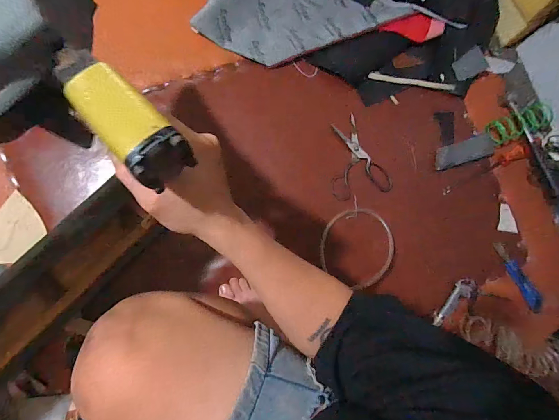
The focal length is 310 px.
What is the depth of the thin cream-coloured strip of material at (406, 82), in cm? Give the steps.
Edge pixels: (368, 74), (454, 89)
Real size across the line of sight ≈ 20.1 cm
Size in the image = sqrt((454 - 368)^2 + (89 - 74)^2) = 87 px
Distance from the camera = focal length * real size / size in the image = 310 * 20.1 / 87 = 71.6 cm
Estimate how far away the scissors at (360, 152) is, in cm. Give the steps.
Edge pixels: (349, 117), (391, 189)
Real size across the line of sight ≈ 18.7 cm
Size in the image = sqrt((391 - 349)^2 + (189 - 117)^2) = 83 px
Distance from the camera = focal length * real size / size in the image = 310 * 18.7 / 83 = 69.8 cm
